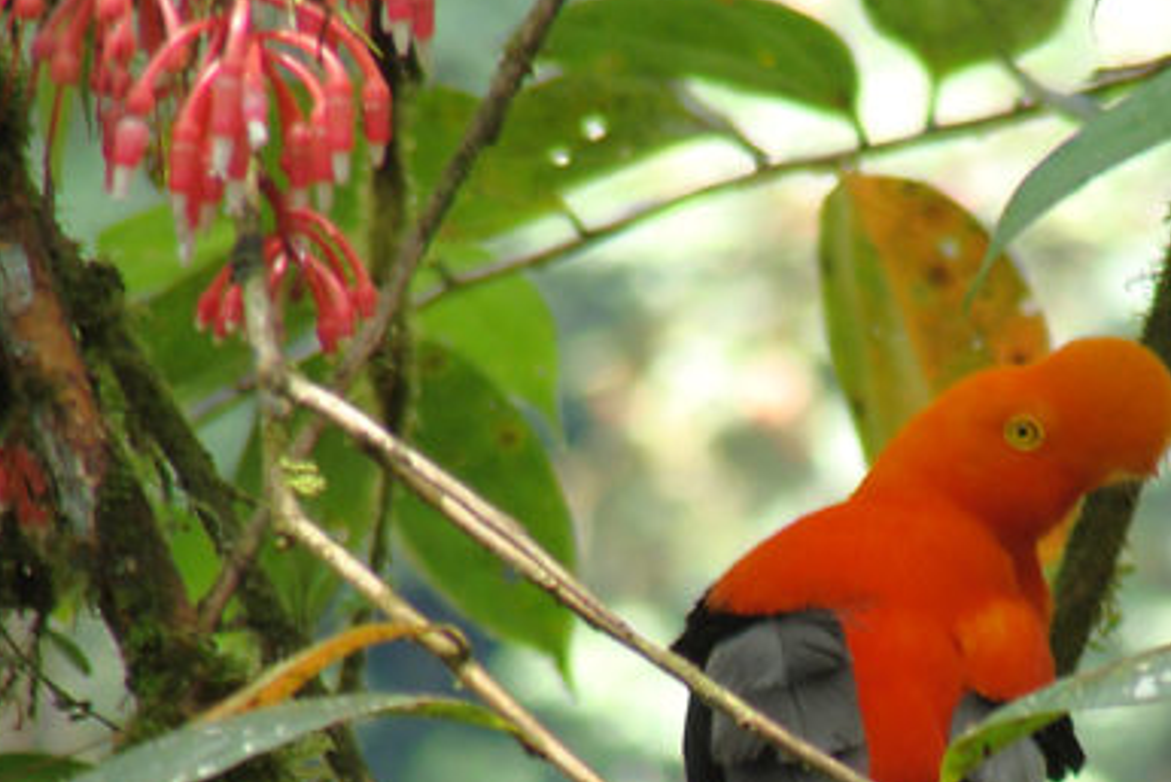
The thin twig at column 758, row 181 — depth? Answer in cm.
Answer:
approximately 102.6 cm
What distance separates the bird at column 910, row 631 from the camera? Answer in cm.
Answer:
approximately 104.3 cm
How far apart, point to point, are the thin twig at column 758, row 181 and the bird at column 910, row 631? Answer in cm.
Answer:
approximately 14.8 cm
